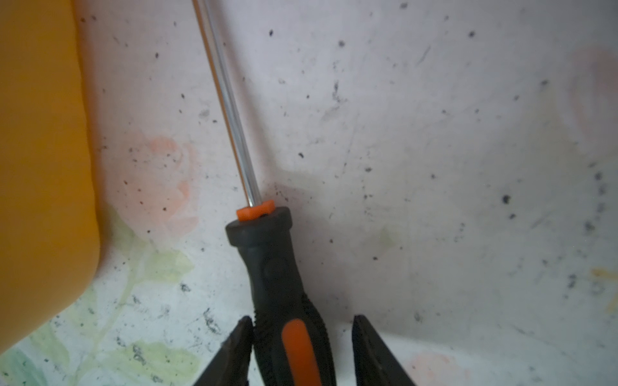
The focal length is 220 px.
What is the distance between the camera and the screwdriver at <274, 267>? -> 7.8 centimetres.
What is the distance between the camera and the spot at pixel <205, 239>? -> 10.1 centimetres.
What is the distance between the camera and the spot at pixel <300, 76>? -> 8.2 centimetres.
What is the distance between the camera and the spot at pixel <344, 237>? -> 9.4 centimetres.
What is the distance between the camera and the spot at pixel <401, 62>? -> 7.7 centimetres.
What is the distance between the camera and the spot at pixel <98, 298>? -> 11.8 centimetres.
